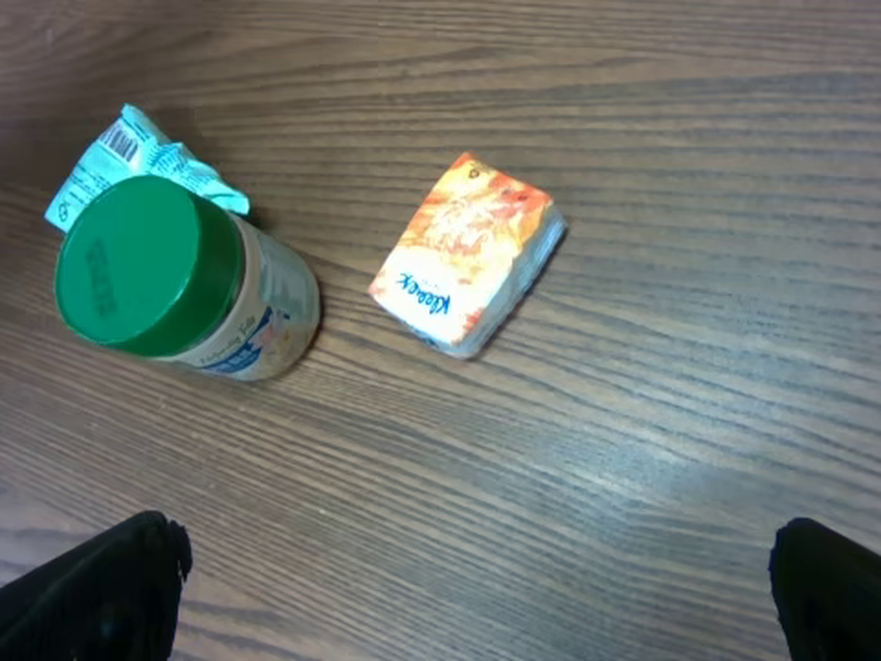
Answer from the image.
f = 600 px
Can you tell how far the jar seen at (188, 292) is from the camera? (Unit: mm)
208 millimeters

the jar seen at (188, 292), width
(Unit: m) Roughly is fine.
0.06 meters

